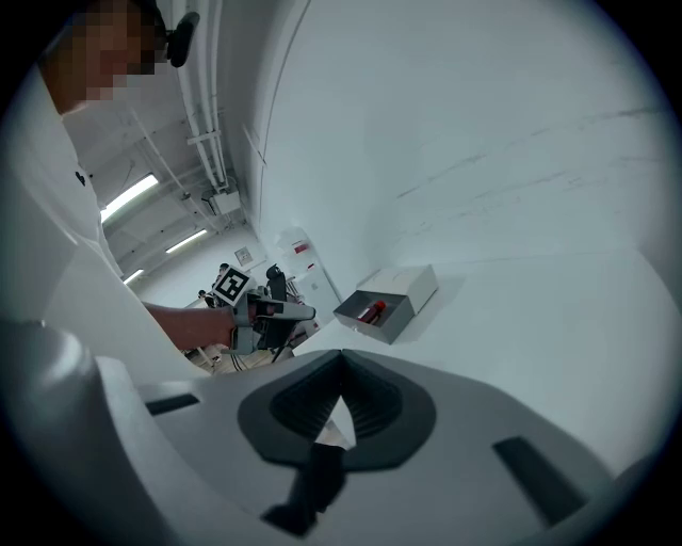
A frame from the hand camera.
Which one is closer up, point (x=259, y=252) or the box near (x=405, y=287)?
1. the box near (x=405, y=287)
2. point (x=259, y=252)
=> 1
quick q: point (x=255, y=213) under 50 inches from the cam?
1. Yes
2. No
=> 2
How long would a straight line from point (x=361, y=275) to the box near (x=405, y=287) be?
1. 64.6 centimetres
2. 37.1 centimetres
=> 1
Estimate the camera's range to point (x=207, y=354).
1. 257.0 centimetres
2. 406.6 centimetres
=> 1
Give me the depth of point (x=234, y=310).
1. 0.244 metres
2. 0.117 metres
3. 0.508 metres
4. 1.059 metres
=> 1
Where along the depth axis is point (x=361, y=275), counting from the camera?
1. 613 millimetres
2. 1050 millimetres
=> 2
